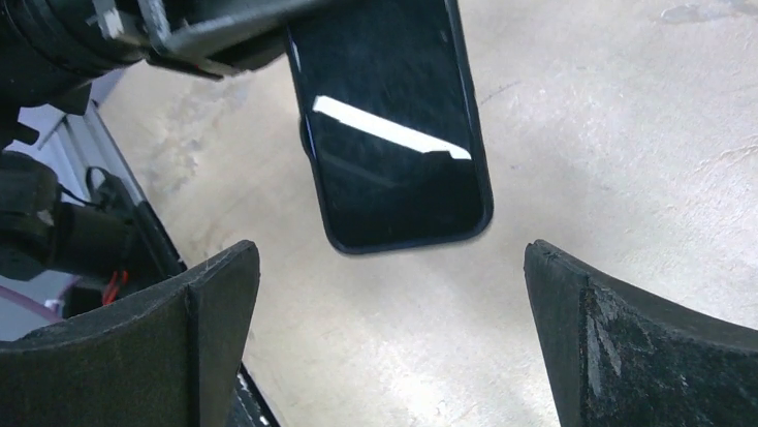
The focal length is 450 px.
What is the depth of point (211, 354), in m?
0.110
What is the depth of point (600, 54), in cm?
28.4
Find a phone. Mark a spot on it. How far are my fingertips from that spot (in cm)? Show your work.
Where the fingertips would meet: pixel (391, 249), depth: about 15.0 cm
Phone: pixel (377, 54), depth: about 18.4 cm
Forward = object depth - fingertip depth = 18.4 - 15.0 = 3.4 cm
Right of the fingertips: about -0.6 cm
Down from the fingertips: about -7.6 cm
Straight-line distance = sqrt(forward^2 + right^2 + down^2) = sqrt(3.4^2 + (-0.6)^2 + (-7.6)^2) = 8.3 cm
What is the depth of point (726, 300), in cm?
21.4
